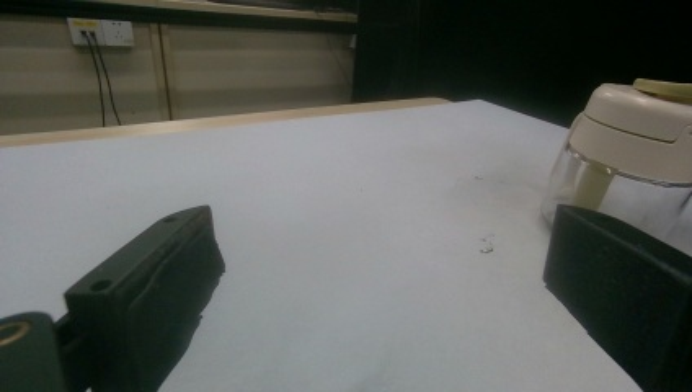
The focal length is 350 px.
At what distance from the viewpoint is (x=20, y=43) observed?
39.97 inches

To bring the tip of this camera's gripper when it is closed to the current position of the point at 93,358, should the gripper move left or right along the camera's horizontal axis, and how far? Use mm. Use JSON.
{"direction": "left", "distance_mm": 51}

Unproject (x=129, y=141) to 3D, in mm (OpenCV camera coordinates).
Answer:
(-216, -54, 353)

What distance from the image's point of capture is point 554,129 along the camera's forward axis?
0.568 metres

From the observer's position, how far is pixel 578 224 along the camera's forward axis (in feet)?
0.266

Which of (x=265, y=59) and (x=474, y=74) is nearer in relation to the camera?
(x=474, y=74)

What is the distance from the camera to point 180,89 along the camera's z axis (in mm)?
1357

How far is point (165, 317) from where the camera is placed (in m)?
0.066

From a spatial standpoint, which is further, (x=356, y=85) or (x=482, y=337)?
(x=356, y=85)

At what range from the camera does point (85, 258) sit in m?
0.204

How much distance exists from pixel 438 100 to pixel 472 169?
0.411 m

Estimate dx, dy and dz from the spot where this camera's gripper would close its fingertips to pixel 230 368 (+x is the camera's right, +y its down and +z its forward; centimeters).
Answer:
(-6.1, 7.0, 4.4)

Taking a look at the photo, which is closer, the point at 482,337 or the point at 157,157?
the point at 482,337

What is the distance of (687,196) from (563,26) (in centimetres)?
63.3

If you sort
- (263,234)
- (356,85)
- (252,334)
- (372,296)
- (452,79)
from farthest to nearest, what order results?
(356,85), (452,79), (263,234), (372,296), (252,334)

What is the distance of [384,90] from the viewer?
1.548 metres

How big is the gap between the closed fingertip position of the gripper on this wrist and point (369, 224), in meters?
0.158

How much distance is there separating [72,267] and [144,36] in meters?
1.284

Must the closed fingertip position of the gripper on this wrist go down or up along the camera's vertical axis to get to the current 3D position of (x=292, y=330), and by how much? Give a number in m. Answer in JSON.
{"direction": "down", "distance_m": 0.062}

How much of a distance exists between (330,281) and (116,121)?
136.1 cm

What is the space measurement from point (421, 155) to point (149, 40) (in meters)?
1.225

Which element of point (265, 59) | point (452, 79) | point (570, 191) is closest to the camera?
point (570, 191)

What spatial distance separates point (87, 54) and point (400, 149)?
1.205 m

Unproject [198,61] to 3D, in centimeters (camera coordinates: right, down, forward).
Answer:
(-56.2, -51.5, 135.1)

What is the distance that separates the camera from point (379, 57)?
151.2cm

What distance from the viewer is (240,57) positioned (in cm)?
144.1

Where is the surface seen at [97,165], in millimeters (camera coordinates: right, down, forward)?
(-213, -25, 302)
